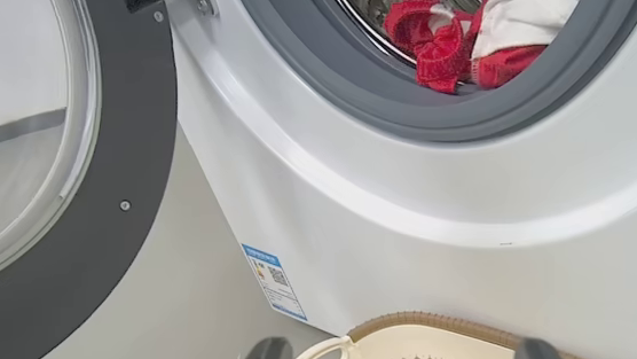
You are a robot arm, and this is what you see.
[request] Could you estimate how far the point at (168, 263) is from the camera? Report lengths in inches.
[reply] ~39.8 in
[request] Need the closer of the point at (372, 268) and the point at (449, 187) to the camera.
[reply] the point at (449, 187)
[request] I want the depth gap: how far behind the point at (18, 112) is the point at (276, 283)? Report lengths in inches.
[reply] ~9.3 in
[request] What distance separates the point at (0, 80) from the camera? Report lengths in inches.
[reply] ~18.2 in
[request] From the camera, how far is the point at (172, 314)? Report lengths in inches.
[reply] ~34.4 in
